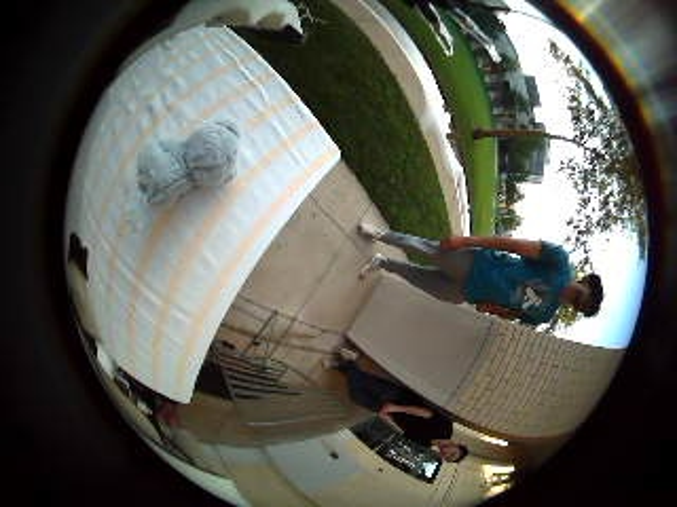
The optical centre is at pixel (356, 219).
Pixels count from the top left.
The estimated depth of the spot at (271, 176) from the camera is 0.23 metres.
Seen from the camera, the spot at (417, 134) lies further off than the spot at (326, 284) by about 0.58 metres.
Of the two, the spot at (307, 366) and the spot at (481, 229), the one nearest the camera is the spot at (307, 366).
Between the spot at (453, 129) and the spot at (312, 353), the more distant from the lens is the spot at (453, 129).
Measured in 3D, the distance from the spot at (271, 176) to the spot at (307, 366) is 1.75 metres.
